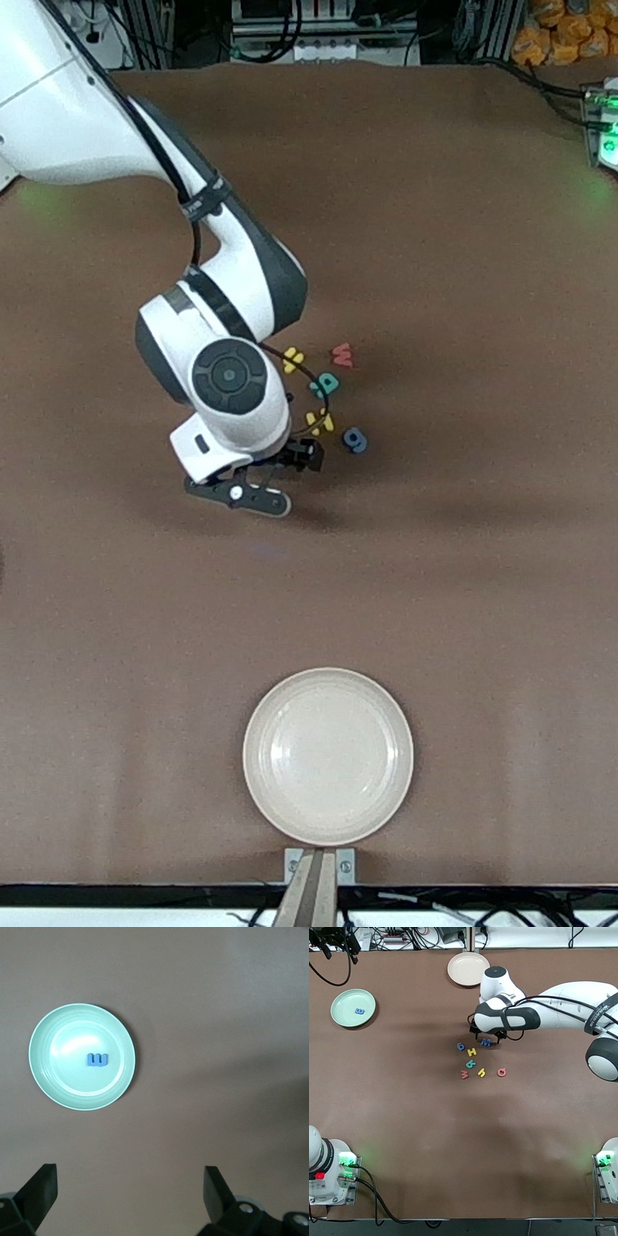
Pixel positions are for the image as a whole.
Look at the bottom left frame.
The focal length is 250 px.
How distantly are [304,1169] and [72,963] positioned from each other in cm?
62.7

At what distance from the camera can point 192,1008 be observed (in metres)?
0.468

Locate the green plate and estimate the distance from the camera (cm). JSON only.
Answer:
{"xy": [81, 1057], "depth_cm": 48.1}

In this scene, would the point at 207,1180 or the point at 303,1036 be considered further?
the point at 303,1036

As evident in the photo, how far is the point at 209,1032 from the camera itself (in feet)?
1.565

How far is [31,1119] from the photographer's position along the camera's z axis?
0.510 metres

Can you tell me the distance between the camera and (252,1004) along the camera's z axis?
467mm

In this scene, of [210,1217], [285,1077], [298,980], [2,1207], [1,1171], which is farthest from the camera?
[1,1171]

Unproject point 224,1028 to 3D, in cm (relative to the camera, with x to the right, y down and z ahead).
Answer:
(13.3, -10.0, 47.6)

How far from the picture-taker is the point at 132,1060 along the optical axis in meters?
0.464

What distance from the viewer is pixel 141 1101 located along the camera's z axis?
19.84 inches

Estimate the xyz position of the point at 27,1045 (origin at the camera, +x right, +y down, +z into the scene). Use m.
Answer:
(-0.248, -0.071, 0.478)

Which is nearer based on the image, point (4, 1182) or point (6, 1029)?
point (6, 1029)

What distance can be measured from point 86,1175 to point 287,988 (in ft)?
1.788

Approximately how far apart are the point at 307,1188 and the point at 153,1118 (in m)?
0.375

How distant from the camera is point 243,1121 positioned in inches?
20.28

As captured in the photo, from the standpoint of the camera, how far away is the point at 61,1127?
51.4 centimetres

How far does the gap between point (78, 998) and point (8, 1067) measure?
0.652 ft
